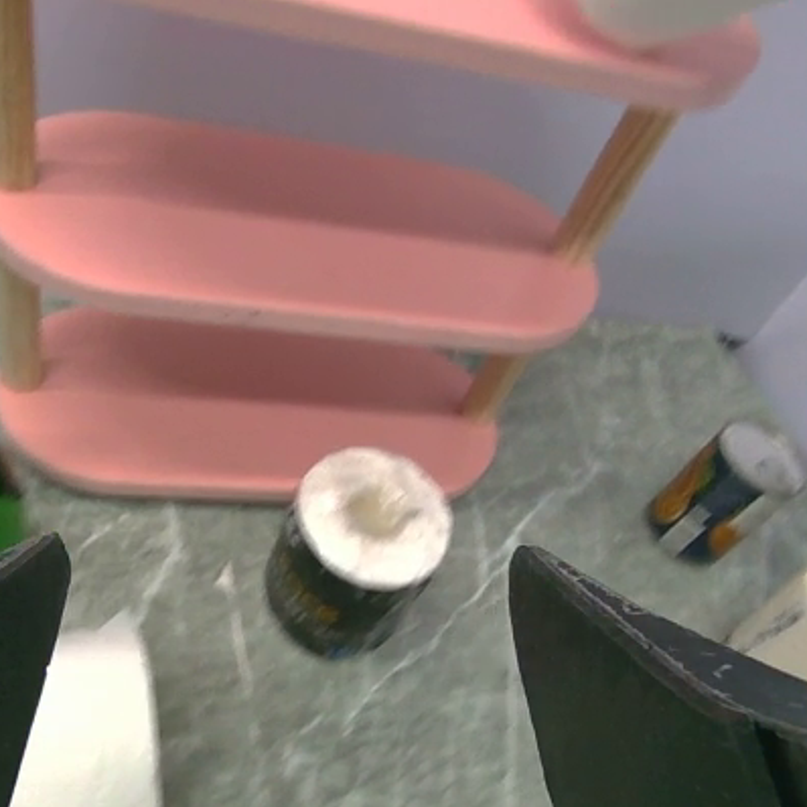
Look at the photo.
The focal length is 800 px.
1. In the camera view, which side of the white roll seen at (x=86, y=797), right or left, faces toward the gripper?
right
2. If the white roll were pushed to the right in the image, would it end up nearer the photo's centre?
yes
